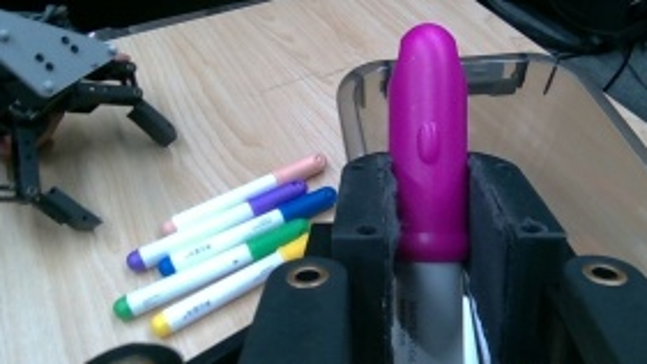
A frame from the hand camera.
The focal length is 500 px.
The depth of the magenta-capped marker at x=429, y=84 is 11.2cm.
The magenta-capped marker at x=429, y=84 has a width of 1.7cm.
